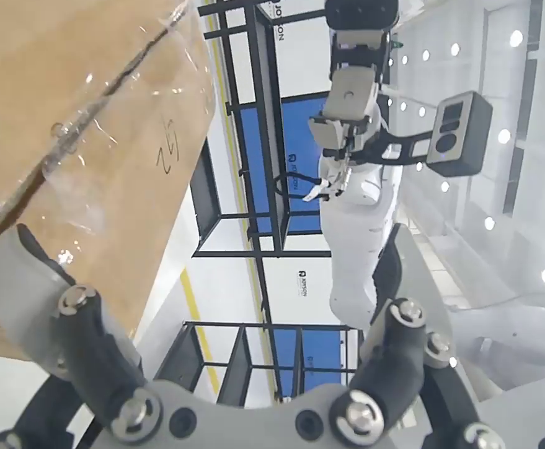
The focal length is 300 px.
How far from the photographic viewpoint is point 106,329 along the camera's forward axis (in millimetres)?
77

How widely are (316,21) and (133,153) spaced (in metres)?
2.916

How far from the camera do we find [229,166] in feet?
10.071

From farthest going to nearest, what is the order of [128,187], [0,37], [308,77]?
[308,77] > [128,187] > [0,37]

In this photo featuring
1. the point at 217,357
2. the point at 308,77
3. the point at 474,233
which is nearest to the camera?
the point at 217,357

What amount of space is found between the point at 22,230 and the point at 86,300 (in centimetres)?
3.4

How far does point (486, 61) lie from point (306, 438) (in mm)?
5895

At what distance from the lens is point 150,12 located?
193 millimetres

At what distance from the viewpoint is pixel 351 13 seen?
248 mm

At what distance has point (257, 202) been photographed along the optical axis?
3.270 m

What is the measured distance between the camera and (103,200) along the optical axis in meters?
0.154

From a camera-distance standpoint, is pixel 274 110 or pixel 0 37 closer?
pixel 0 37

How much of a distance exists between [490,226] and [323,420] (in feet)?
20.076

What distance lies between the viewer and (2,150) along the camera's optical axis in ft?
0.318

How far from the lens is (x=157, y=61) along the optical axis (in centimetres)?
20.6

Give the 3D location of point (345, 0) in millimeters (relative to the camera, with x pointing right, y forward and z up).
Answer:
(62, 242, 188)

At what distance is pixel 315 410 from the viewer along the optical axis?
59 millimetres

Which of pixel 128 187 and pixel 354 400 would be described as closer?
pixel 354 400

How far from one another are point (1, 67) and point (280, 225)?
1001 mm

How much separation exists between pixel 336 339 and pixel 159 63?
12.312ft

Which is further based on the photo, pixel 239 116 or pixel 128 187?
pixel 239 116

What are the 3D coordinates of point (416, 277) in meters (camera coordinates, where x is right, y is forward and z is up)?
(0.047, 0.102, -0.018)

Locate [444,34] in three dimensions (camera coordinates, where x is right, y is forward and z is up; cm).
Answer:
(272.7, 463.8, 298.6)
